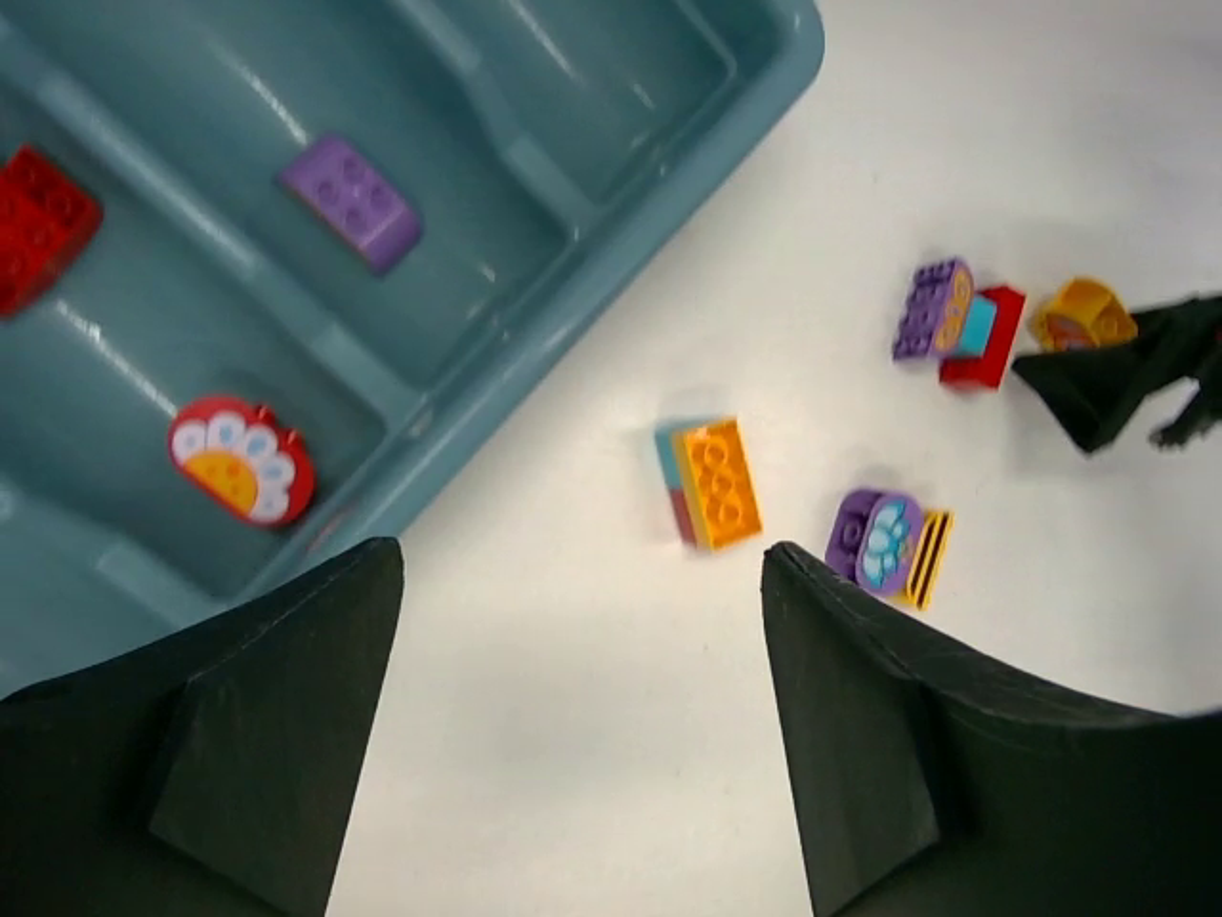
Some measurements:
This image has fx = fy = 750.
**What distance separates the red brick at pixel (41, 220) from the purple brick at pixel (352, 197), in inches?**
Around 4.8in.

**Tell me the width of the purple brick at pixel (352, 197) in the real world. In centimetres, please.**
Around 3.4cm.

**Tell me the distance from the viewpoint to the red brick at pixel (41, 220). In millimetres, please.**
Around 296mm.

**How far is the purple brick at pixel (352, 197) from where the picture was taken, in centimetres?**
Around 33.4cm.

